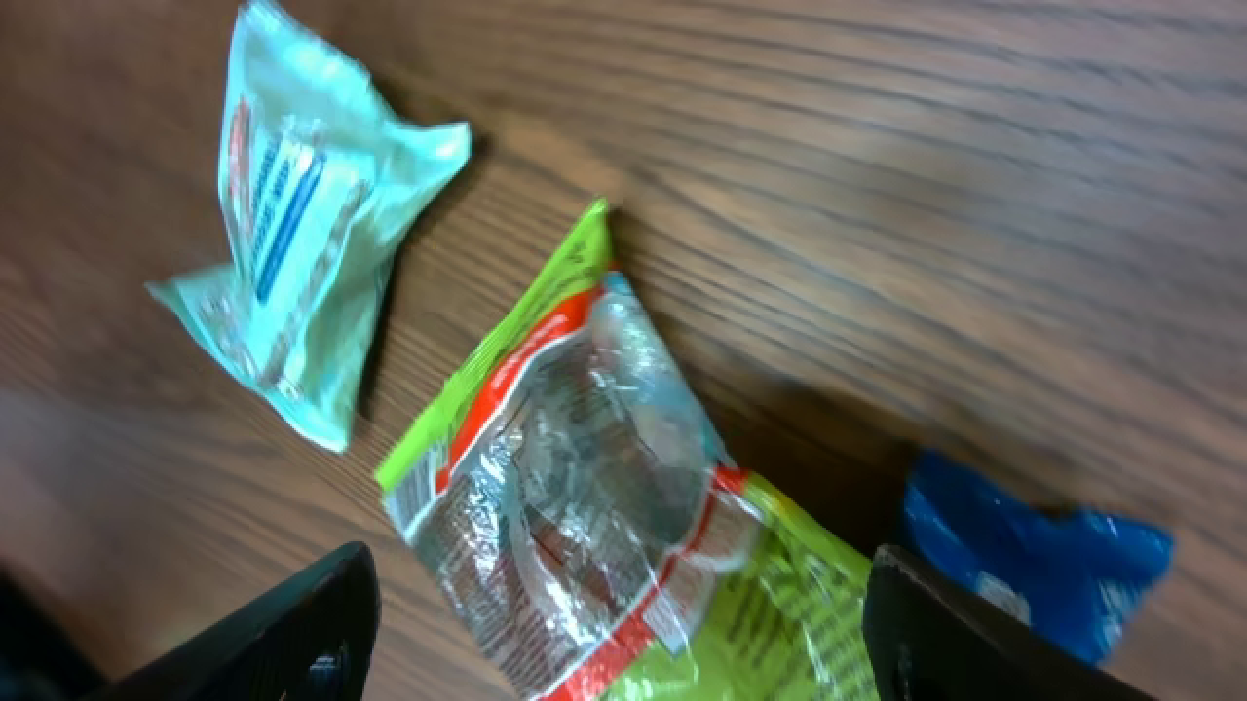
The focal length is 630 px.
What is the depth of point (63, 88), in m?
0.289
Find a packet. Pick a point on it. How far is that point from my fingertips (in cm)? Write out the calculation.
Where the fingertips would meet: pixel (616, 579), depth: about 9.5 cm
Packet: pixel (332, 172), depth: about 18.2 cm
Forward = object depth - fingertip depth = 18.2 - 9.5 = 8.7 cm
Right of the fingertips: about -8.2 cm
Down from the fingertips: about -8.5 cm
Distance = sqrt(forward^2 + right^2 + down^2) = sqrt(8.7^2 + (-8.2)^2 + (-8.5)^2) = 14.7 cm
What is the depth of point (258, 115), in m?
0.183
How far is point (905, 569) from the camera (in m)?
0.083
